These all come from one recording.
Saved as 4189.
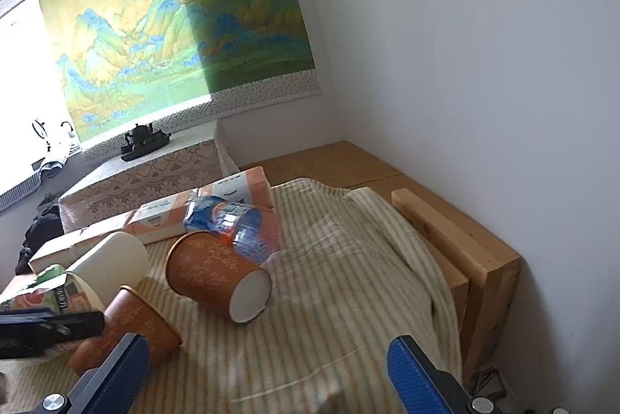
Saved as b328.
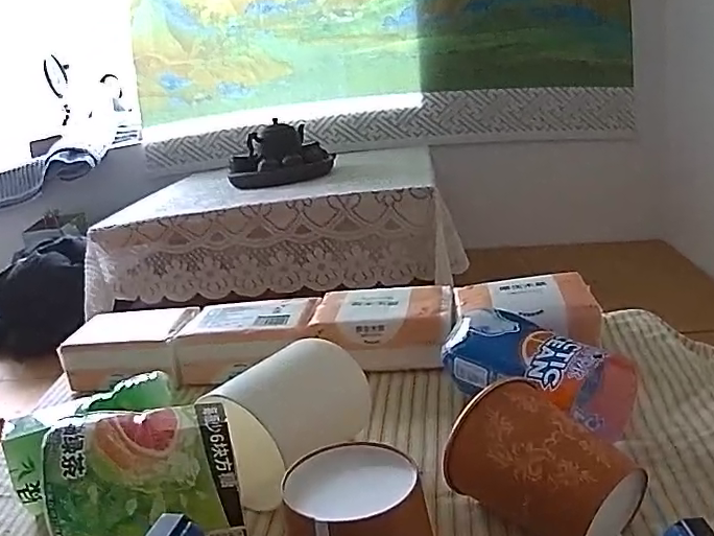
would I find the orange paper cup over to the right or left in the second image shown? right
